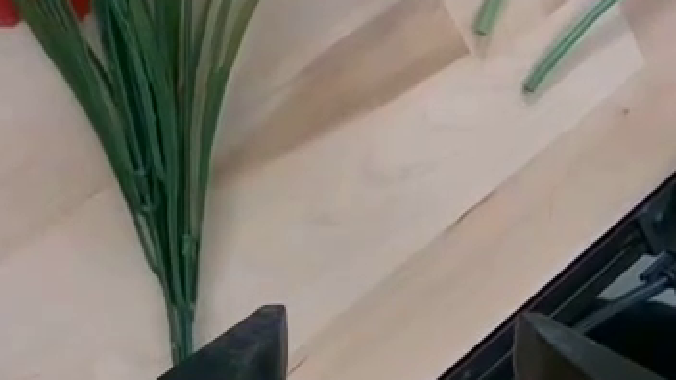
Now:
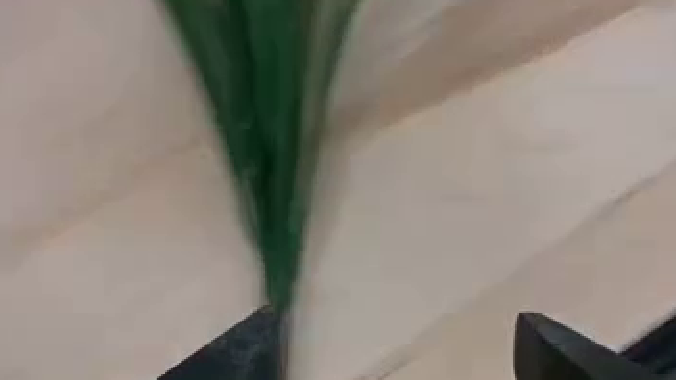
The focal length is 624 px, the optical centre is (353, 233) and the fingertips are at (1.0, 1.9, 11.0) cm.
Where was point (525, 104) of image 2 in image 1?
[378, 140]
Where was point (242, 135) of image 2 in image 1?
[139, 180]
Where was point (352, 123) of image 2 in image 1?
[231, 167]
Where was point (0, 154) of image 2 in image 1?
out of view
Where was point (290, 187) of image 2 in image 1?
[184, 221]
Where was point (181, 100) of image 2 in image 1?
[82, 153]
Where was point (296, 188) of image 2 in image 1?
[189, 222]
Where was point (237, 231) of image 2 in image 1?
[139, 263]
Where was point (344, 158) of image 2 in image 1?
[227, 196]
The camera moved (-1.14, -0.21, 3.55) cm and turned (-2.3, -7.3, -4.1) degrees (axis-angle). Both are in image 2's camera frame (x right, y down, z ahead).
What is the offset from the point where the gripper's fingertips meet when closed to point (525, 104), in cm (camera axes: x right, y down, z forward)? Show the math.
Match in image 1: (378, 140)
Lens distortion: small
With the camera's turn undone = (378, 140) rotated by (2.3, 7.3, 4.1) degrees = (467, 118)
Disparity in x = 467 - 525 = -58 px
Pixels from centre = 467 - 353 = 114 px
Depth = (focal length * move right - pixels from centre * move ahead) / disparity = (624 * (-1.14) - 114 * 3.55) / (-58) = (-711.36 - 404.7) / (-58) = -1116.06 / (-58) = 19.2 cm
Right of the camera = (x - centre x) * depth / focal length = (525 - 353) * 19.2 / 624 = 5.3 cm
Down from the camera = (y - centre y) * depth / focal length = (104 - 233) * 19.2 / 624 = -4.0 cm
Offset = (right, down, depth) - fingertips = (5.3, -4.0, 19.2) - (1.0, 1.9, 11.0) = (4.3, -5.9, 8.2) cm
Would closing now pinch that exact spot? no
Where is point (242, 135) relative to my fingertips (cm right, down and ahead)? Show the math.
Match in image 1: (139, 180)
Lens distortion: small, but the parallax is too slight for a reliable depth
Estimated depth ≈ 17.3 cm
Right of the camera = (x - centre x) * depth / focal length = (242 - 353) * 17.3 / 624 = -3.1 cm
Down from the camera = (y - centre y) * depth / focal length = (135 - 233) * 17.3 / 624 = -2.7 cm
Offset = (right, down, depth) - fingertips = (-3.1, -2.7, 17.3) - (1.0, 1.9, 11.0) = (-4.1, -4.6, 6.3) cm
Would closing now pinch that exact spot? no
